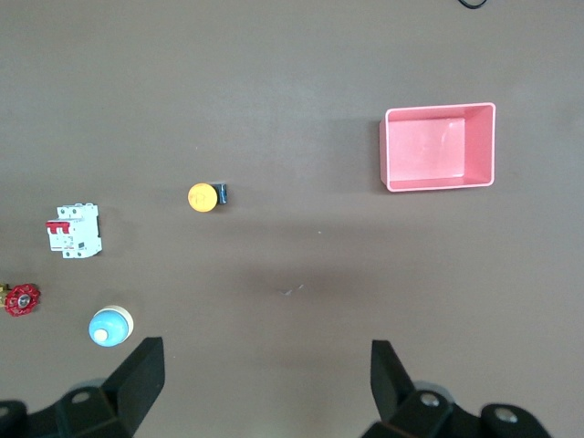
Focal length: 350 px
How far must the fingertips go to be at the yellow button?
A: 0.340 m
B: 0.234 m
A
